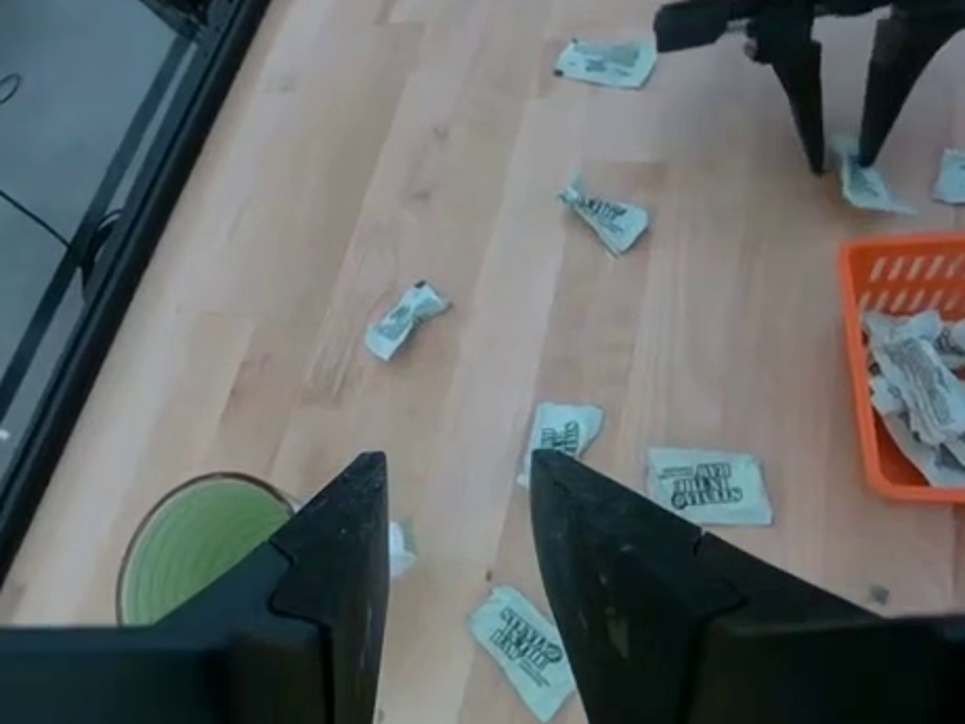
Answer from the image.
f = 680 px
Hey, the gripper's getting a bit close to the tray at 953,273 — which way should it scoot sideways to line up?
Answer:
right
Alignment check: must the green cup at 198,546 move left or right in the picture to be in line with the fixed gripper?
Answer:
right
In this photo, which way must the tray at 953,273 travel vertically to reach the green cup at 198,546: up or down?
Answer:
down
